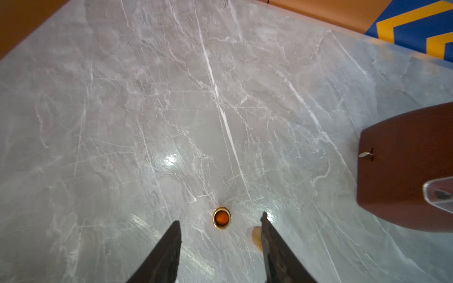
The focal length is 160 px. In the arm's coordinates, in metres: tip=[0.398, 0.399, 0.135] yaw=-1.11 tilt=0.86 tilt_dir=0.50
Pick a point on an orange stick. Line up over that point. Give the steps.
Orange stick: at (222, 217)
Spot straight below the gripper: (225, 222)
Error right in the picture ≈ -0.003 m
Error up in the picture ≈ 0.004 m
Picture right, in the arm's axes = (cos(yaw), sin(yaw)) = (cos(-1.11), sin(-1.11)) = (0.445, -0.896)
Picture up, in the arm's axes = (-sin(yaw), cos(yaw)) = (0.896, 0.445)
Move = error right · picture right + error up · picture up = -0.003 · (0.445, -0.896) + 0.004 · (0.896, 0.445) = (0.002, 0.004) m
Target = tip + move = (0.398, 0.399) + (0.002, 0.004) = (0.400, 0.403) m
Distance to move = √(0.002² + 0.004²) = 0.004 m
Lined up before the move (within 0.02 m)? 0.004 < 0.02, so yes
